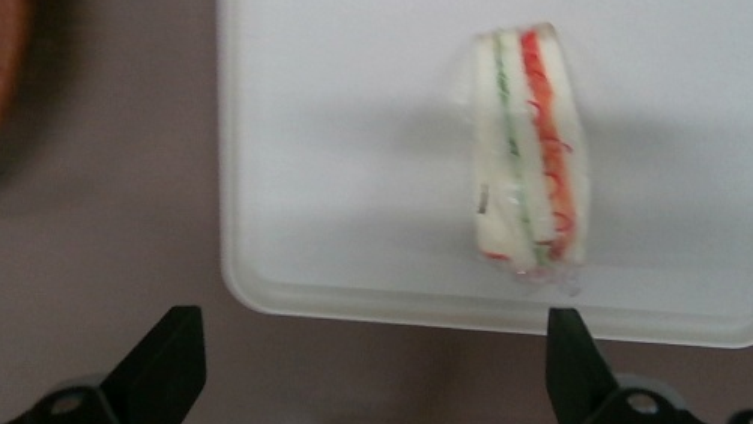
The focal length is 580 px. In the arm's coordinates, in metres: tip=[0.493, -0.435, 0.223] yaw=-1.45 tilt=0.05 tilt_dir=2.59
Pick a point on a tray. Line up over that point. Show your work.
Tray: pixel (708, 41)
Where the gripper would land: (413, 140)
Gap right in the picture ≈ 0.181 m
Gap up in the picture ≈ 0.063 m
Picture right, in the arm's axes = (cos(yaw), sin(yaw)) = (cos(-1.45), sin(-1.45)) = (0.121, -0.993)
Picture up, in the arm's axes = (-sin(yaw), cos(yaw)) = (0.993, 0.121)
Move = gap right · picture right + gap up · picture up = 0.181 · (0.121, -0.993) + 0.063 · (0.993, 0.121) = (0.084, -0.172) m
Goal = tip + move = (0.493, -0.435) + (0.084, -0.172) = (0.577, -0.607) m
Length of the move = √(0.084² + (-0.172)²) = 0.191 m
Lined up already (within 0.02 m)? 0.191 ≥ 0.02, so no
